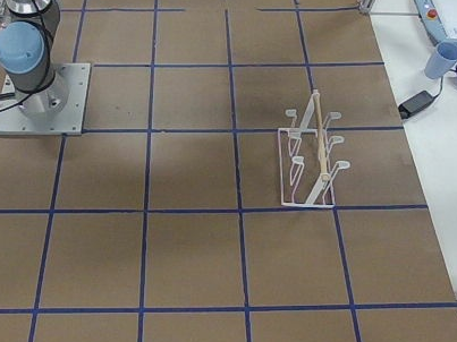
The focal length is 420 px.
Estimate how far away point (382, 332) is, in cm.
91.5
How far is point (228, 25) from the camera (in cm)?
138.6
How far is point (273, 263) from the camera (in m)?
0.99
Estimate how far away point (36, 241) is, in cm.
102.6
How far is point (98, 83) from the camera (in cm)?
126.5
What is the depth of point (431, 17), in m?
1.45
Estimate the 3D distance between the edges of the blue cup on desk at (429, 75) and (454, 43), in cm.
12.2
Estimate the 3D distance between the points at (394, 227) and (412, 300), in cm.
17.3
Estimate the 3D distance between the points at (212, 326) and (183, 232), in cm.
22.6
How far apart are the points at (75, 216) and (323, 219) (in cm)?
62.4
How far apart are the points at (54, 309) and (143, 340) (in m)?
0.21
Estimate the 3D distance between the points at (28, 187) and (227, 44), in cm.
73.6
